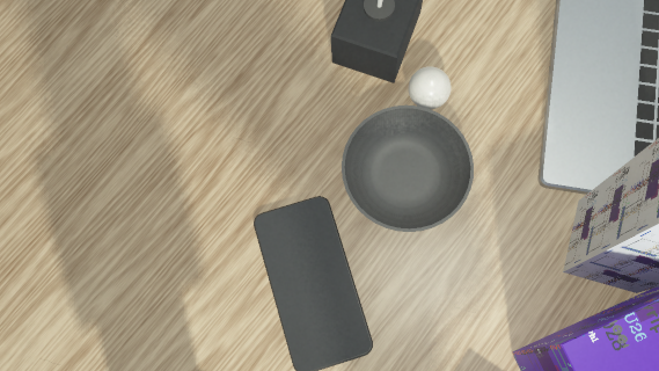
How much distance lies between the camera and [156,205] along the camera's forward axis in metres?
0.64

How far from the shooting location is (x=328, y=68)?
2.219 ft

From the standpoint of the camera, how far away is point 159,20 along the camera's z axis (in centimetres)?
69.6

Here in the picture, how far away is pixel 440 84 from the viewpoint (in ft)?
2.06

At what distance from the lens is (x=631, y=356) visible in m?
0.45

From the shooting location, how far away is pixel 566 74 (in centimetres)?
65.4

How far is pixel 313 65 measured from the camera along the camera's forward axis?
0.68 metres

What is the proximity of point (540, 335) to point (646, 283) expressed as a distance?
0.10 m

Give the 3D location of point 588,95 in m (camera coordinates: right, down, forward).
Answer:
(0.246, -0.085, 0.648)

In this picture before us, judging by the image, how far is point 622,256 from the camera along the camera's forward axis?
1.681 feet

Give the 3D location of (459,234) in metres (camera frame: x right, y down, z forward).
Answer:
(0.119, 0.045, 0.628)

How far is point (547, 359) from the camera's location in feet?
1.65

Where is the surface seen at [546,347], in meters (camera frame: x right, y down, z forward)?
(0.156, 0.116, 0.492)
